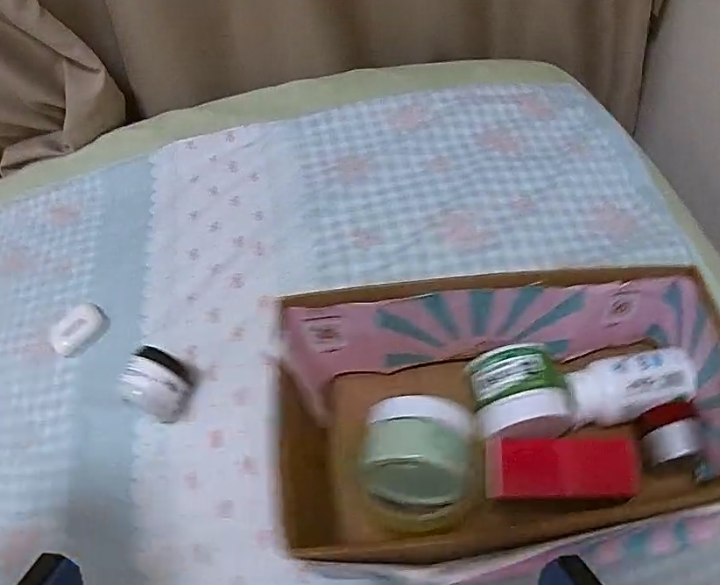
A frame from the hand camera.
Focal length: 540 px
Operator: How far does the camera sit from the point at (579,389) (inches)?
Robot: Roughly 14.0in.
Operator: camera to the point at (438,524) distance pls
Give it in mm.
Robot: Roughly 314mm.
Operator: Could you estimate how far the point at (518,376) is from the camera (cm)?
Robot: Roughly 34.2cm.
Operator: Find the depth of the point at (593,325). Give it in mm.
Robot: Roughly 383mm.
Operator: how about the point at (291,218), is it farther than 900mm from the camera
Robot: No.
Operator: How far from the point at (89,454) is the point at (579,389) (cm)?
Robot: Roughly 40.0cm.
